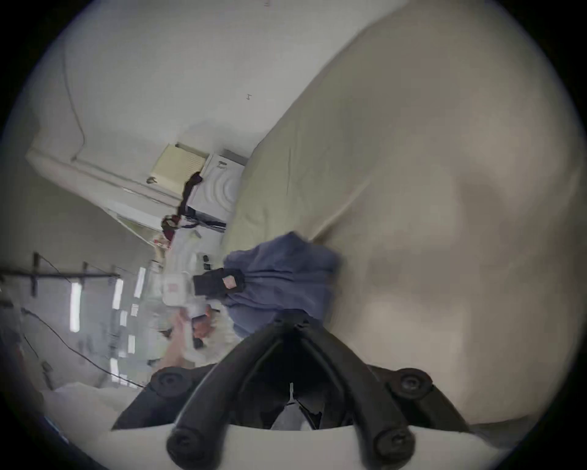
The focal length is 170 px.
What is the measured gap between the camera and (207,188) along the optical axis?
1230 millimetres

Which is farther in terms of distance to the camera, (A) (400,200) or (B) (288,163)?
(B) (288,163)

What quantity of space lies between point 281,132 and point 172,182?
1165 millimetres

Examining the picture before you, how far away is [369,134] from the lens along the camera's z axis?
0.707 feet

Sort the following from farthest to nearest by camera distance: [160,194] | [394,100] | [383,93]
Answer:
[160,194]
[383,93]
[394,100]

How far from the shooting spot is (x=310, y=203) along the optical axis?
298 millimetres

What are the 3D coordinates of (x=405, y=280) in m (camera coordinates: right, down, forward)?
(0.100, 0.040, 0.131)

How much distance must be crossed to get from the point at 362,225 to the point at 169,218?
4.274ft

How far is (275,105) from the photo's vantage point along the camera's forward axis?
0.955m

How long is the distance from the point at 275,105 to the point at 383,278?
1239 mm

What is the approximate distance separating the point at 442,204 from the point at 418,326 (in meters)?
0.107

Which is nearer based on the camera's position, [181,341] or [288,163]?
[181,341]

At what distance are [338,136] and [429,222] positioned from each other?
0.238m

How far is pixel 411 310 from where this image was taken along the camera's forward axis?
0.117 meters

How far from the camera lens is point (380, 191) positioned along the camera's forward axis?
7.08 inches

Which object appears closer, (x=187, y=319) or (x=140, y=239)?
(x=187, y=319)

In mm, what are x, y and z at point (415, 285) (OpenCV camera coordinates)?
(104, 43, 121)

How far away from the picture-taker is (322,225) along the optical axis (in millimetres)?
252

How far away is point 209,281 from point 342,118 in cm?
40.1

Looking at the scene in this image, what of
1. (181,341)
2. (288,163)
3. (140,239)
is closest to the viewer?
(181,341)

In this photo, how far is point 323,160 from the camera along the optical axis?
0.304 meters

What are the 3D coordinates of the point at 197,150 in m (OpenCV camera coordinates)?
(-0.974, -0.864, 1.451)

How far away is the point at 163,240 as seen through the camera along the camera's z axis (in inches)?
46.09
